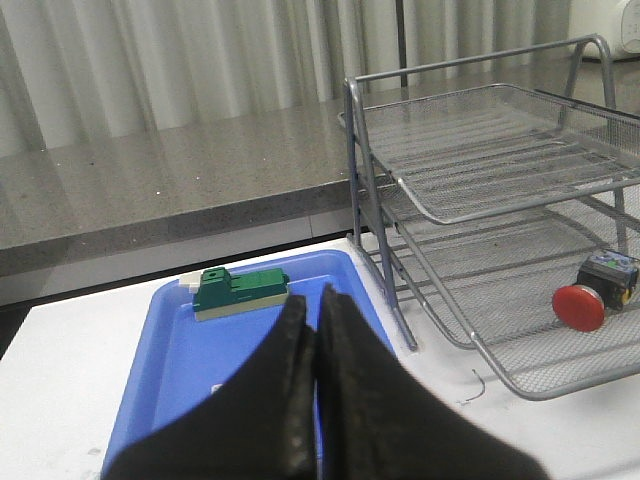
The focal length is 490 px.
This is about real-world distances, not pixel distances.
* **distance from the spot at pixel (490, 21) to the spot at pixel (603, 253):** 1.11m
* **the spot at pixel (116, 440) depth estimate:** 0.42m
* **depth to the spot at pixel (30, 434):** 0.48m
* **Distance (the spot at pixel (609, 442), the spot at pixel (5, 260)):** 0.73m
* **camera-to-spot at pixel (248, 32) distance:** 1.22m
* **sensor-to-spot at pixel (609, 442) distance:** 0.38m
